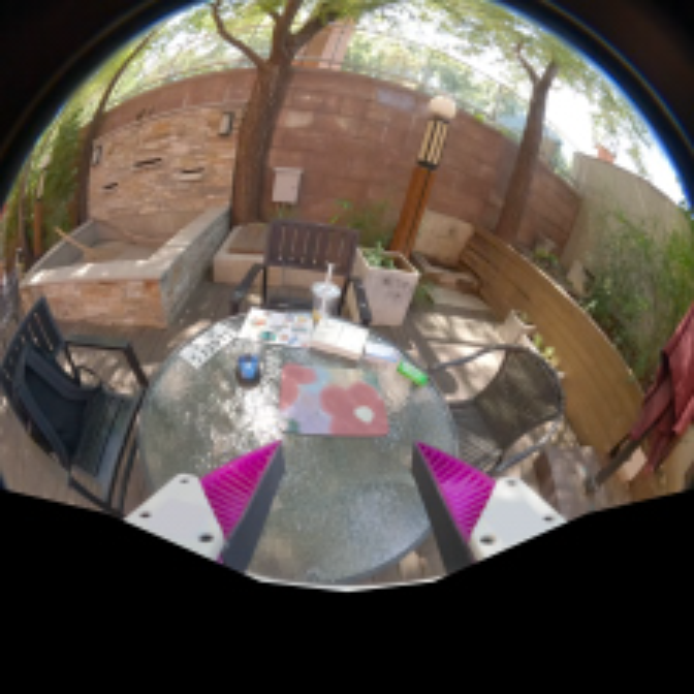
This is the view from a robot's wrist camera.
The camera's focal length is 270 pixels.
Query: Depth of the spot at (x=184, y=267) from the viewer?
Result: Approximately 5.9 ft.
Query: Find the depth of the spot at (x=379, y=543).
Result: Approximately 1.3 ft.
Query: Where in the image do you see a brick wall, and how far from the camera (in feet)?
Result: (x=342, y=140), 8.5 ft
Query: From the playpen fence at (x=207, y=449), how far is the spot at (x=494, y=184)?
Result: Not in view.
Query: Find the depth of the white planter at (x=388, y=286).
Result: Approximately 6.6 ft.
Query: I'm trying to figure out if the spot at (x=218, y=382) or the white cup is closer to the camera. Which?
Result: The spot at (x=218, y=382).
